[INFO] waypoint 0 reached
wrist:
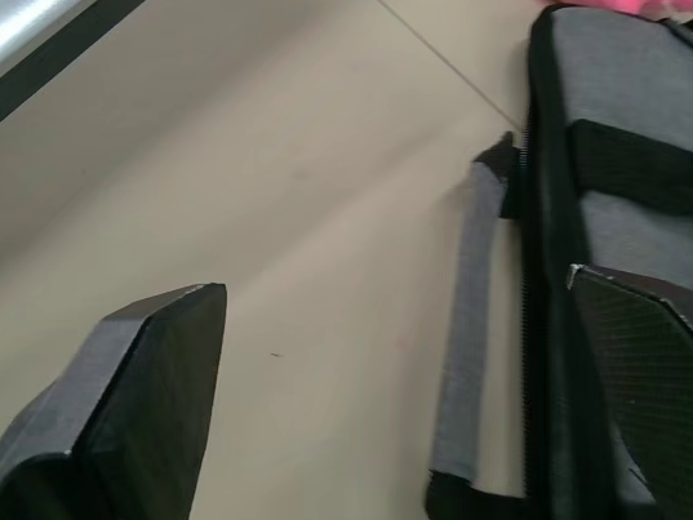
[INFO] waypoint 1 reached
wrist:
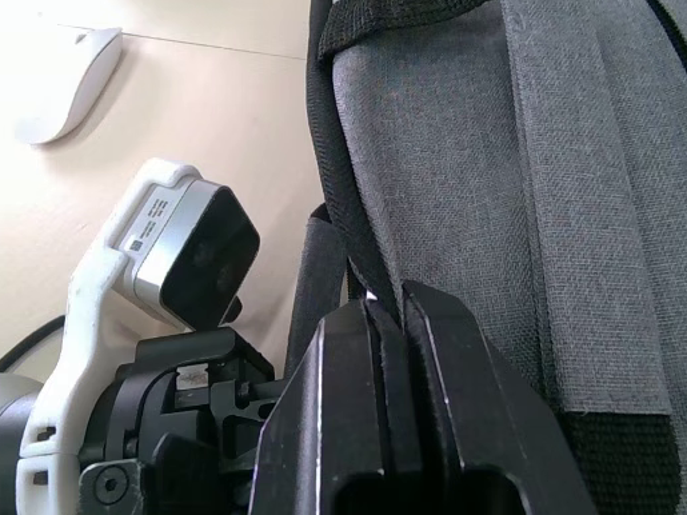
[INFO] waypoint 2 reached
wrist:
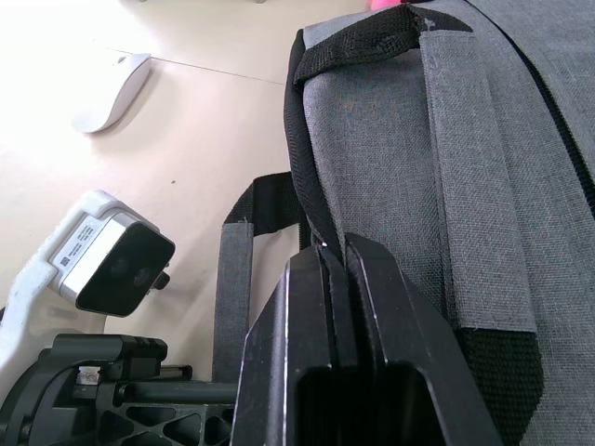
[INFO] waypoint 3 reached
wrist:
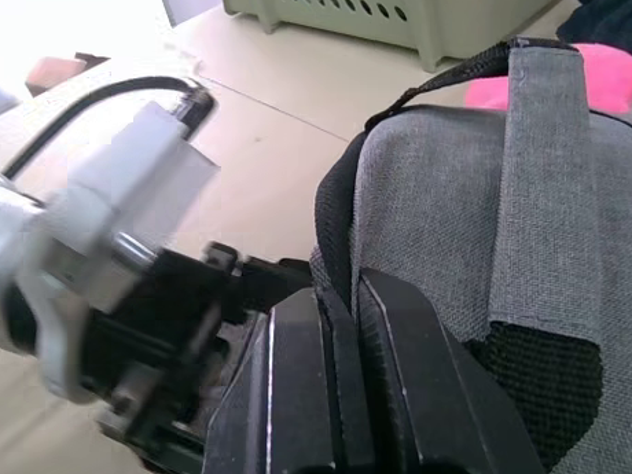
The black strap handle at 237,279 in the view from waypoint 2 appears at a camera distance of 16.7 centimeters.
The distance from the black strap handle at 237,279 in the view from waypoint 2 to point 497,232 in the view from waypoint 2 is 11.1 centimeters.
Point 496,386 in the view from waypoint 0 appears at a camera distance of 17.4 centimeters.
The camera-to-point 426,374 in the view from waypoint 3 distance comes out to 6.5 centimeters.
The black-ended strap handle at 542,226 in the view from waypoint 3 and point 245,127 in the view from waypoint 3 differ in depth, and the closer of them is the black-ended strap handle at 542,226 in the view from waypoint 3.
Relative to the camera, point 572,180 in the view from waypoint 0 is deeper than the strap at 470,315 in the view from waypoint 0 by 2.8 centimeters.
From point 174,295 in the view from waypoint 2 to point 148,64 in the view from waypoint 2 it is 24.1 centimeters.
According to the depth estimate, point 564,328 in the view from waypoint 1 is 8.7 centimeters from the camera.
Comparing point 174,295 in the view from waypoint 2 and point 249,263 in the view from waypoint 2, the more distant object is point 174,295 in the view from waypoint 2.
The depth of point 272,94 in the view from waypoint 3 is 48.2 centimeters.
